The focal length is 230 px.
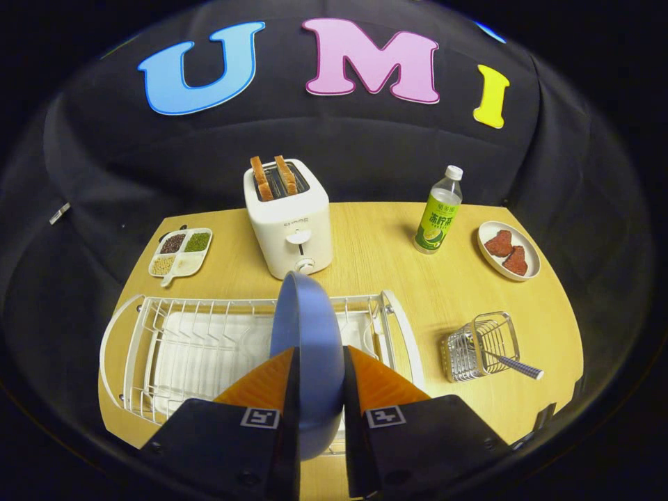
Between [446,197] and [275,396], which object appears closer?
[275,396]

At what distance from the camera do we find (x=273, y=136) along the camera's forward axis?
0.46m

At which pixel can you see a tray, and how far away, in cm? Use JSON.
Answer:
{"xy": [181, 252], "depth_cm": 43.1}

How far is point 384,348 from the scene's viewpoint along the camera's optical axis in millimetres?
302

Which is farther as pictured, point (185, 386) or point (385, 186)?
point (385, 186)

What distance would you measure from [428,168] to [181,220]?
2.425 ft

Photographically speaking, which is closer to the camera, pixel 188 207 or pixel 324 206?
pixel 324 206

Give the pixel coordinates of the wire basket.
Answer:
(481, 348)

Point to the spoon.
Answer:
[515, 365]

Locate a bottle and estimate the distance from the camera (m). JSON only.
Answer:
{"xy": [439, 212], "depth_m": 0.377}

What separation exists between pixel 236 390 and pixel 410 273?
0.40 meters

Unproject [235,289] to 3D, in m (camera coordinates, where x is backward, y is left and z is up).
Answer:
(-0.380, 0.178, -0.081)

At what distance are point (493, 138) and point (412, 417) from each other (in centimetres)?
84.8

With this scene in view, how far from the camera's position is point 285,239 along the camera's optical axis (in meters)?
0.33

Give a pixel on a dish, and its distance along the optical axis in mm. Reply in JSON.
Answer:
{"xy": [509, 250], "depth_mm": 452}

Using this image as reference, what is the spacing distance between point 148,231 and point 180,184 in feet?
0.85

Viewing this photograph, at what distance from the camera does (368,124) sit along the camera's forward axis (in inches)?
18.42

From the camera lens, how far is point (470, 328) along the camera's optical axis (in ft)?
0.83

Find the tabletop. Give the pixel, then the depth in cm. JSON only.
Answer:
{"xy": [387, 250], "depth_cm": 46.9}

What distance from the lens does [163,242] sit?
0.46 metres

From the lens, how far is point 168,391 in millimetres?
212

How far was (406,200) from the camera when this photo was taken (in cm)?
67.4

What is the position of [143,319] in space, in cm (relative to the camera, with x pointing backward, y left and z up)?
(-25.0, 30.0, -12.1)
